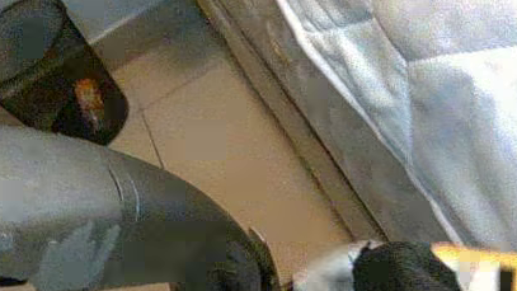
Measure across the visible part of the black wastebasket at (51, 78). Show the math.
Physical span ≈ 20.5 cm
Edges: (6, 110), (94, 50)
Span in the image = √((94 - 6)² + (110 - 50)²) = 107 px
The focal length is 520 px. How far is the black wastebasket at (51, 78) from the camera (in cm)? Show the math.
Distance from the camera = focal length × physical span / span in the image = 520 × 20.5 / 107 = 99.6 cm
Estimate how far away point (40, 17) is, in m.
1.004
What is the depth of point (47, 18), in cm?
99.0
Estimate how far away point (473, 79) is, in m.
0.227
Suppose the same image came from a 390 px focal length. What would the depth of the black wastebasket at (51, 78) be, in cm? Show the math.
Distance from the camera = focal length × physical span / span in the image = 390 × 20.5 / 107 = 74.7 cm
